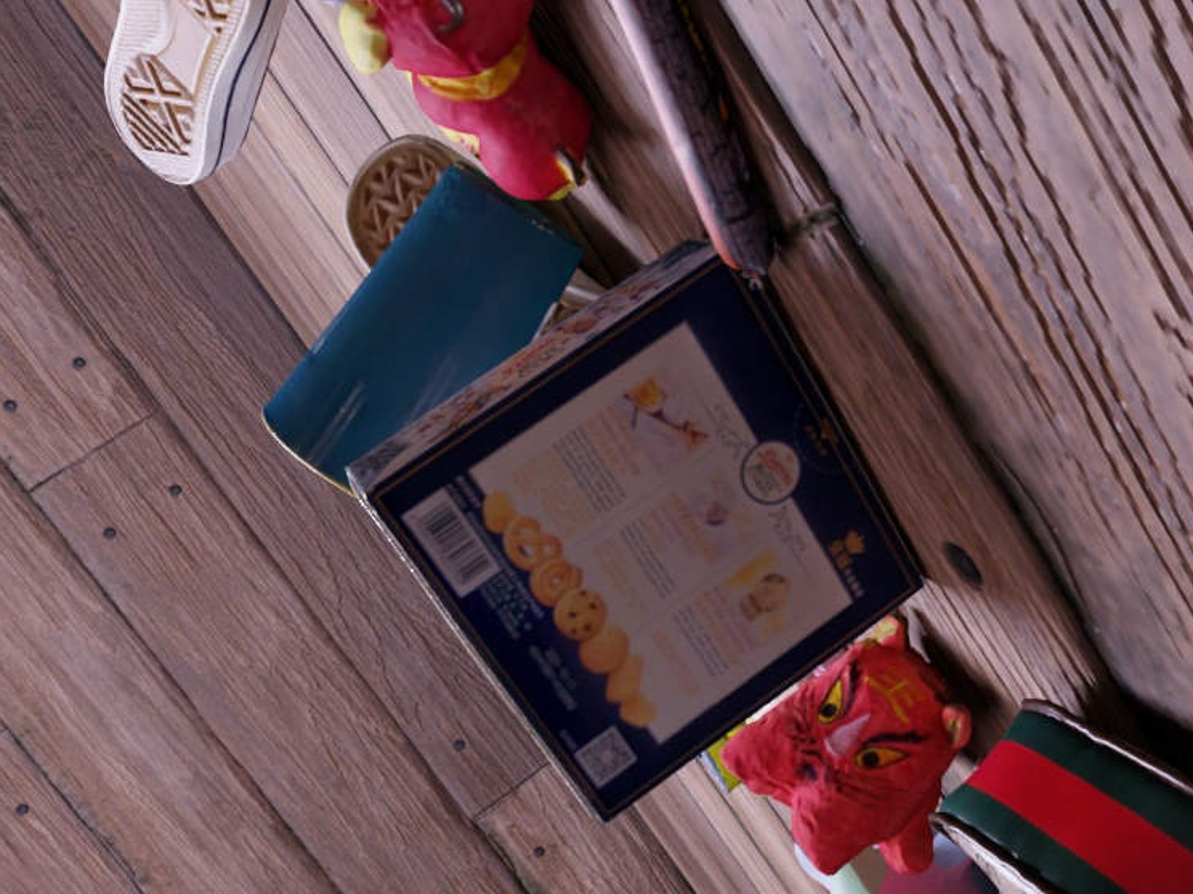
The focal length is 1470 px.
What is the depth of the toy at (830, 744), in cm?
60.2
